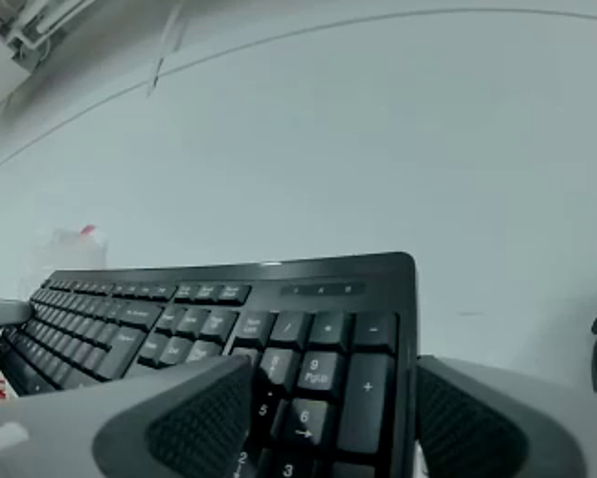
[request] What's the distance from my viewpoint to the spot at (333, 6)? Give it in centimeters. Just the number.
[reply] 98.1
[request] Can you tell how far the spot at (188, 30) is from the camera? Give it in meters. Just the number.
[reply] 1.292
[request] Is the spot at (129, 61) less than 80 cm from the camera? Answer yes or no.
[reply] no
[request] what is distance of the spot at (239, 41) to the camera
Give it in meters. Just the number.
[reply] 1.100
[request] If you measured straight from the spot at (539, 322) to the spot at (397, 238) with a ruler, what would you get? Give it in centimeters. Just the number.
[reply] 43.7
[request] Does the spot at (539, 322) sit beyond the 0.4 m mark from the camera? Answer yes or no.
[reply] yes
